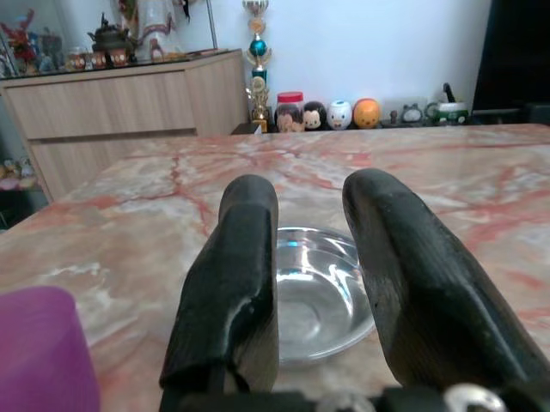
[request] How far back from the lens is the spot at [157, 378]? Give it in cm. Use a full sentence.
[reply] Relative to the camera, the spot at [157, 378] sits at a depth of 24.9 cm.
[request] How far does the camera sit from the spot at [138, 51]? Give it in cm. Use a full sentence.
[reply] The distance from the camera to the spot at [138, 51] comes out to 119.5 cm.
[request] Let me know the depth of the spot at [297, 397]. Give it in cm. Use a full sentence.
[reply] The spot at [297, 397] lies at roughly 7.0 cm from the camera.
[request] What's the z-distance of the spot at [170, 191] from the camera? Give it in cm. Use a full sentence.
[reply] Relative to the camera, the spot at [170, 191] sits at a depth of 57.1 cm.
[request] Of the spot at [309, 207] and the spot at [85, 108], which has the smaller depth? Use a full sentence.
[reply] When the spot at [309, 207] and the spot at [85, 108] are compared by distance to the camera, the closer is the spot at [309, 207].
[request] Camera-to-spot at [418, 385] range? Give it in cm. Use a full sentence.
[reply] The spot at [418, 385] sits 8.1 cm from the camera.
